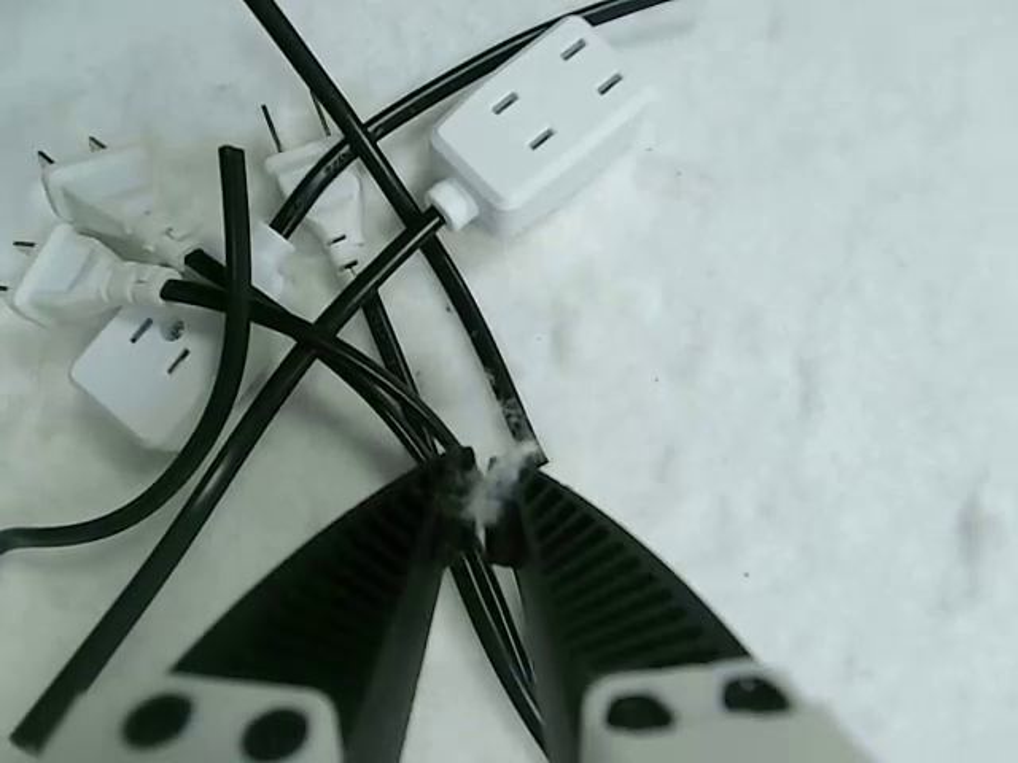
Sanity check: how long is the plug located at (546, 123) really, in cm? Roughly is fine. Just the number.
5
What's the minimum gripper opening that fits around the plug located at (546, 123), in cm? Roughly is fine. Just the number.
3
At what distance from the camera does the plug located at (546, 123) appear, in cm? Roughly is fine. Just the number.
16
